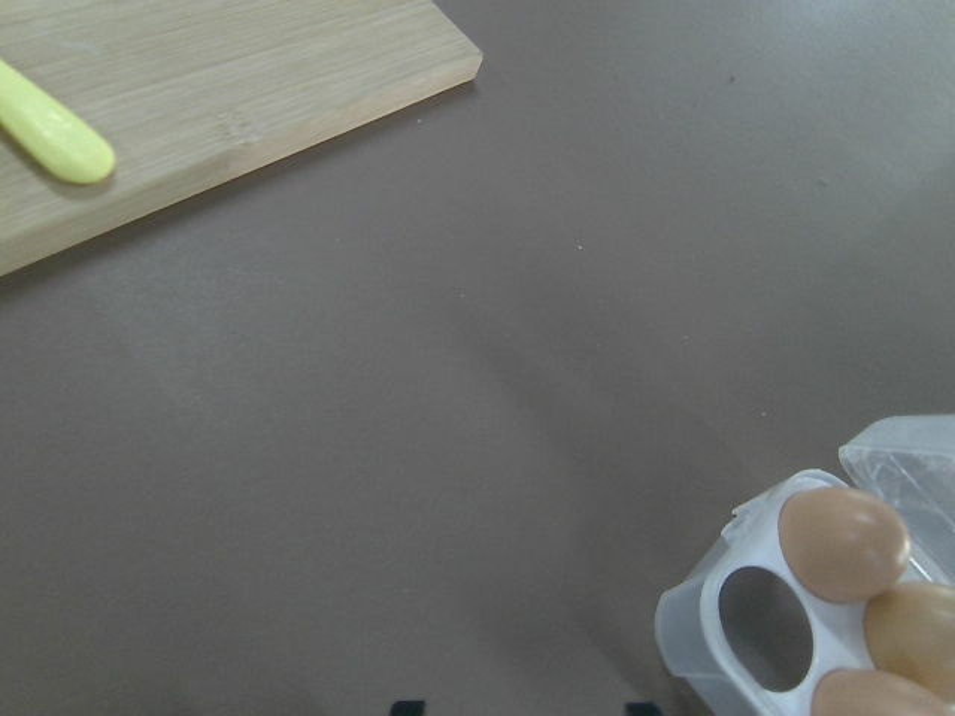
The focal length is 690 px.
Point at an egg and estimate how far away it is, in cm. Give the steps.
Location: (843, 540)
Edges: (844, 488), (844, 601)
Size in the image = 601 - 488 = 113 px
Real size ≈ 4.0 cm
Depth = focal length × real size / size in the image = 690 × 4.0 / 113 = 24.4 cm
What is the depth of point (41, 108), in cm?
23.5
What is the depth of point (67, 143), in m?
0.233
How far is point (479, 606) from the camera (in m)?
0.239
